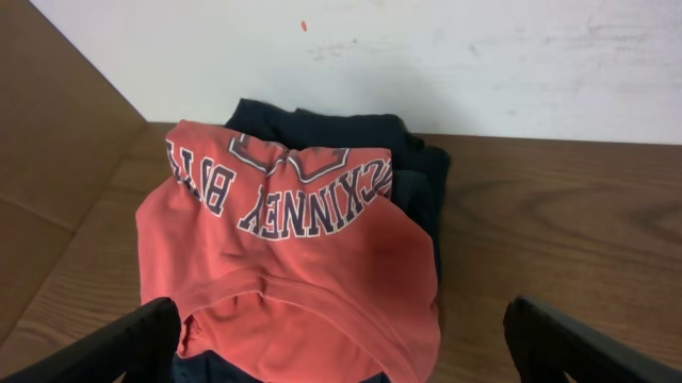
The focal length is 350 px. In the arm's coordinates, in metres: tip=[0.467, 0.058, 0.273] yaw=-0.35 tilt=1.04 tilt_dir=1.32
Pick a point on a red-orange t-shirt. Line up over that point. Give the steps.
Red-orange t-shirt: at (285, 254)
Going straight down, the gripper lands: below the picture
Gap right in the picture: about -0.080 m
Gap up in the picture: about 0.096 m
Picture right, in the arm's axes = (cos(yaw), sin(yaw)) = (cos(-0.35), sin(-0.35)) = (0.939, -0.343)
Picture up, in the arm's axes = (-sin(yaw), cos(yaw)) = (0.343, 0.939)
Move = gap right * picture right + gap up * picture up = -0.080 * (0.939, -0.343) + 0.096 * (0.343, 0.939) = (-0.042, 0.118) m
Target = tip + move = (0.467, 0.058) + (-0.042, 0.118) = (0.425, 0.176) m
Length of the move = sqrt((-0.042)^2 + 0.118^2) = 0.125 m
Lined up before moving (within 0.02 m)? 0.125 >= 0.02, so no
